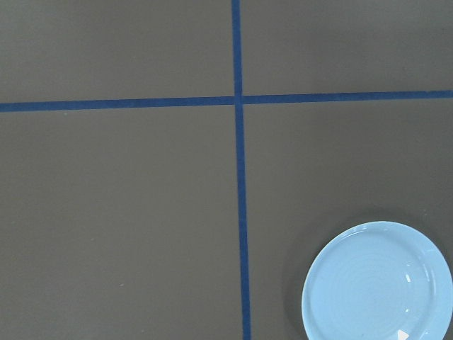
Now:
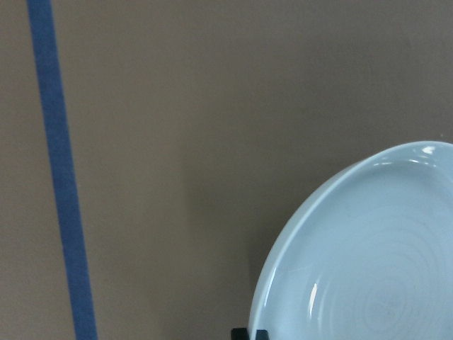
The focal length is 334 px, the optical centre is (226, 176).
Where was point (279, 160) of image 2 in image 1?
[332, 221]
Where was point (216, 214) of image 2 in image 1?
[301, 245]
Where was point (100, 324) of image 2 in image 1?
[249, 289]
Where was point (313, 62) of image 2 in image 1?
[351, 174]
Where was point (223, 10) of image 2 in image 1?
[308, 153]
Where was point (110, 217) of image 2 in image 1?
[256, 243]
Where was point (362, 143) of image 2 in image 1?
[378, 213]
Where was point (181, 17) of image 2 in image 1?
[289, 157]
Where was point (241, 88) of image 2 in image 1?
[315, 187]
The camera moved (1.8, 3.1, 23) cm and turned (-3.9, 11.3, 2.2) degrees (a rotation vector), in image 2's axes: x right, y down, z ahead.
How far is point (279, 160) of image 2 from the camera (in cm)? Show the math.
Same point in image 1: (332, 221)
Lens distortion: small
Corrected for the turn = (332, 221) rotated by (3.9, -11.3, -2.2) degrees = (264, 194)
Disparity in y = 194 - 160 = 34 px
Pixels from centre = 194 - 176 = 18 px
Depth = (focal length * move down - pixels from centre * move ahead) / disparity = (334 * 3.1 - 18 * 23) / 34 = (1035.4 - 414) / 34 = 621.4 / 34 = 18.3 cm
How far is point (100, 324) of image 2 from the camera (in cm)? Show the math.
Same point in image 1: (249, 289)
Lens distortion: small
Corrected for the turn = (249, 289) rotated by (3.9, -11.3, -2.2) degrees = (187, 265)
Disparity in x = 187 - 100 = 87 px
Pixels from centre = 187 - 226 = -39 px
Depth = (focal length * move right - pixels from centre * move ahead) / disparity = (334 * 1.8 - (-39) * 23) / 87 = (601.2 - (-897)) / 87 = 1498.2 / 87 = 17.2 cm
